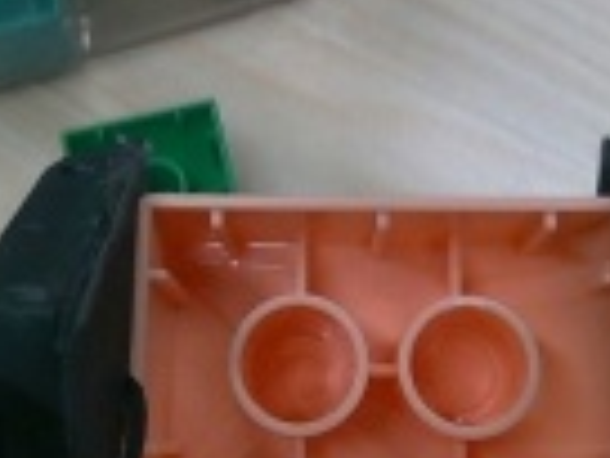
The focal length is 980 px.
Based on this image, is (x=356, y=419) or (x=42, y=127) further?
(x=42, y=127)

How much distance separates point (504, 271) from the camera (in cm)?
9.3

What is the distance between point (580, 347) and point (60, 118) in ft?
0.523

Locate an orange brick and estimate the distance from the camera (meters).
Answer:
[383,374], 0.088 meters

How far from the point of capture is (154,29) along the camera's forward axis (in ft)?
0.730

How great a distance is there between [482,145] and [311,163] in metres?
0.039

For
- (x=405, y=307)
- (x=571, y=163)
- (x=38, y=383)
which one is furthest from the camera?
(x=571, y=163)

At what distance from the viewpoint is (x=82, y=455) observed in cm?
7.6

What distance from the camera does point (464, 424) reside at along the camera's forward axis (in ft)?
0.281

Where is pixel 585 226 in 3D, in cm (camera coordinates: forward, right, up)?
(9.2, 2.6, 0.0)

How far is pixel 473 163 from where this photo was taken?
8.58 inches

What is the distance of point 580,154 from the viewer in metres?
0.218

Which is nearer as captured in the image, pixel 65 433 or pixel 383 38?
pixel 65 433

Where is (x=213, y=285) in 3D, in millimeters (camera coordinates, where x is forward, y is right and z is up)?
(94, -9, -5)

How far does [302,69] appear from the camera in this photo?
0.227 metres

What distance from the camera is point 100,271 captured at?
0.079 metres

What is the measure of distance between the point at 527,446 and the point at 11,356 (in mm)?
45

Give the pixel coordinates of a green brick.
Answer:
(159, 145)
